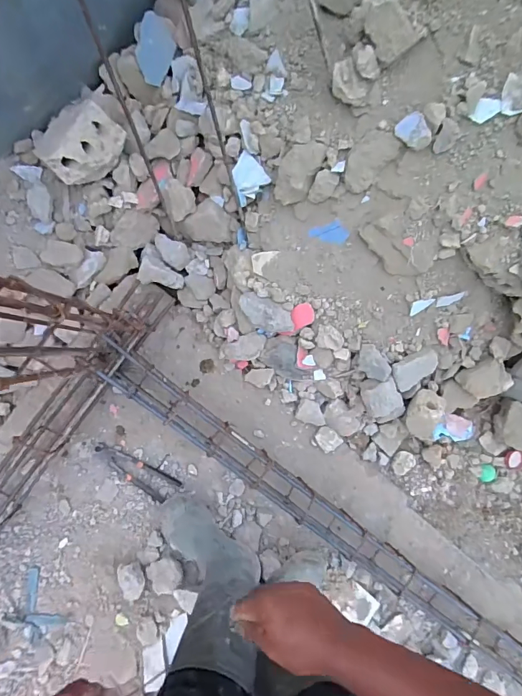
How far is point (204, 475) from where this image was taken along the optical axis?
97.2cm

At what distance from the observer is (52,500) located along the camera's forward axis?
923 mm

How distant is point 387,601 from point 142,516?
635 millimetres

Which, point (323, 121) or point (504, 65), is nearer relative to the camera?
point (504, 65)

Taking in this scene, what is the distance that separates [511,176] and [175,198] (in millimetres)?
649

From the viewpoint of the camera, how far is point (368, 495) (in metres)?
1.043

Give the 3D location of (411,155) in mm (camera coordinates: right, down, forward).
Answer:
(266, -340, 728)

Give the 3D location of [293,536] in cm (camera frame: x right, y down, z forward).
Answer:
(8.2, 47.3, 102.9)

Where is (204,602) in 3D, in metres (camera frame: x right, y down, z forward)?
(-0.103, 0.459, 0.741)

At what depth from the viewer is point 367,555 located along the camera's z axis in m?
0.999

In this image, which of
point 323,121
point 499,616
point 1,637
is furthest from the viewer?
point 499,616

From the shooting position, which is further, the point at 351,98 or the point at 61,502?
the point at 61,502

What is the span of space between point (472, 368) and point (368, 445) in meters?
0.309

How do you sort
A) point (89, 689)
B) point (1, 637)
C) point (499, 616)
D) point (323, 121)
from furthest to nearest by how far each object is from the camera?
point (499, 616)
point (1, 637)
point (323, 121)
point (89, 689)

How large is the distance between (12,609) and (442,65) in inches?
52.67

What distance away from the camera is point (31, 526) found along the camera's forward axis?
0.913 m

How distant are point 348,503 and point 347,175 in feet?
2.488

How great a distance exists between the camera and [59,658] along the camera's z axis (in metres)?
0.888

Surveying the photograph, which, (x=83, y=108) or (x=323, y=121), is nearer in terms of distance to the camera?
(x=323, y=121)

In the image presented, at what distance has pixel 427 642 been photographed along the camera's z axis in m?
1.032

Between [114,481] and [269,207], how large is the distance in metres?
0.703

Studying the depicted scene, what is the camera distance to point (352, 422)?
1.000m

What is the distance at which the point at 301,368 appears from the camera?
96.9 centimetres
